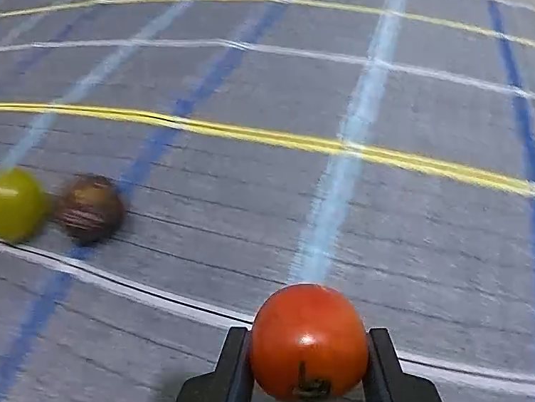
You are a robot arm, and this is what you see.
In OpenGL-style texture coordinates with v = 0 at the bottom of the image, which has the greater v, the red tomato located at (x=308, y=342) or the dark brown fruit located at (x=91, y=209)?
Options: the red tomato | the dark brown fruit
the dark brown fruit
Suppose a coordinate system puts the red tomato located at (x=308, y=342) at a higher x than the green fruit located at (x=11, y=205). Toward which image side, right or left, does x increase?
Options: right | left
right
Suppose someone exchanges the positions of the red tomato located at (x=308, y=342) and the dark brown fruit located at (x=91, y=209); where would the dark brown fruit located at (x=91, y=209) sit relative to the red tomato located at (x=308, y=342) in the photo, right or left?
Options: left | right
right
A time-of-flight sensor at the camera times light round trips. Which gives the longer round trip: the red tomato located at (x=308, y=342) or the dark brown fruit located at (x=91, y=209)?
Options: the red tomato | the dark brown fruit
the dark brown fruit
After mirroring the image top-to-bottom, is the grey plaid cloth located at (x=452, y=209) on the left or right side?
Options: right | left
right
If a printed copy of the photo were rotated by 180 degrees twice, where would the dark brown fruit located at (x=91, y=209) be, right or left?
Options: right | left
left
